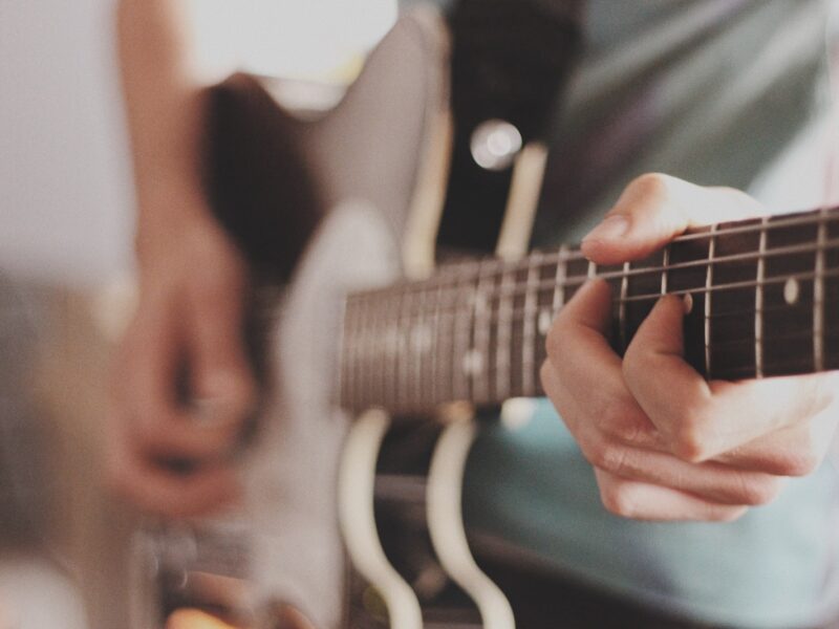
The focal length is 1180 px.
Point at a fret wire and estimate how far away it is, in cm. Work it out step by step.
Location: (819, 298)
Edge pixels: (817, 369), (821, 210)
Apparent span = sqrt((821 - 817)^2 + (369 - 210)^2) = 159 px
Physical span ≈ 4.6 cm
Distance = focal length * physical span / apparent span = 1180 * 4.6 / 159 = 34.1 cm
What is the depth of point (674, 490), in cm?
43.0
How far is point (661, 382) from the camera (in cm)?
36.9
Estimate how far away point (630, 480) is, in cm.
42.9
